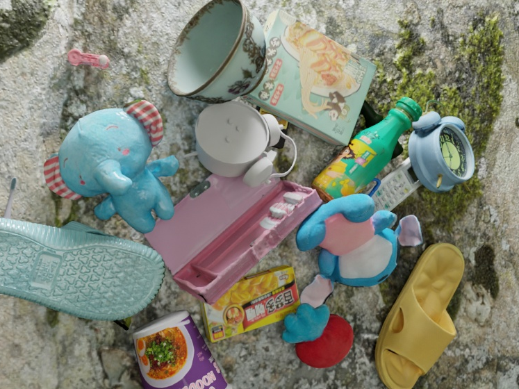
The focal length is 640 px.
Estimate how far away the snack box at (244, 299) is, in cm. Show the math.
Edge pixels: (202, 318), (297, 287)
True size across the line of sight ~ 15.1 cm
Apparent size = sqrt((297 - 202)**2 + (318 - 287)**2) = 100 px
Depth = focal length * true size / apparent size = 640 * 15.1 / 100 = 96.6 cm
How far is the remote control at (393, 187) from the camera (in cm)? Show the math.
Edge pixels: (375, 204), (414, 172)
True size across the line of sight ~ 8.5 cm
Apparent size = sqrt((414 - 375)**2 + (204 - 172)**2) = 50 px
Depth = focal length * true size / apparent size = 640 * 8.5 / 50 = 108.8 cm
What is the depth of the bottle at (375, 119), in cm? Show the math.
Edge pixels: (362, 105), (400, 154)
True size across the line of sight ~ 10.3 cm
Apparent size = sqrt((400 - 362)**2 + (154 - 105)**2) = 62 px
Depth = focal length * true size / apparent size = 640 * 10.3 / 62 = 106.3 cm
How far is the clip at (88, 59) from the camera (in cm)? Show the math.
Edge pixels: (67, 55), (109, 64)
True size across the line of sight ~ 5.9 cm
Apparent size = sqrt((109 - 67)**2 + (64 - 55)**2) = 43 px
Depth = focal length * true size / apparent size = 640 * 5.9 / 43 = 87.8 cm
